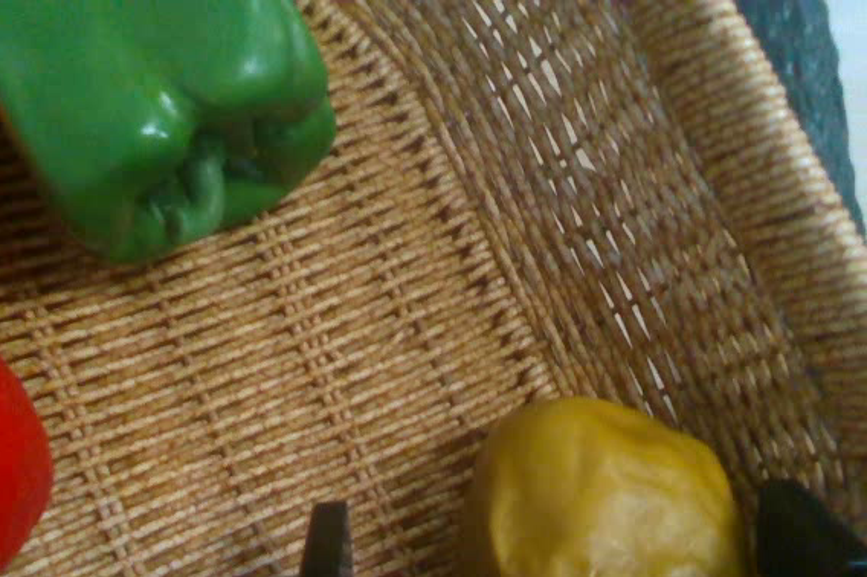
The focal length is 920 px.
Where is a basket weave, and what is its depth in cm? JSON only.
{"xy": [347, 365], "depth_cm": 23.2}
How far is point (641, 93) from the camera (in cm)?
20.8
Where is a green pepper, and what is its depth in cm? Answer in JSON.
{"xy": [148, 113], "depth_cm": 17.4}
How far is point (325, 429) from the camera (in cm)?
22.8
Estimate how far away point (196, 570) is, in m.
0.218
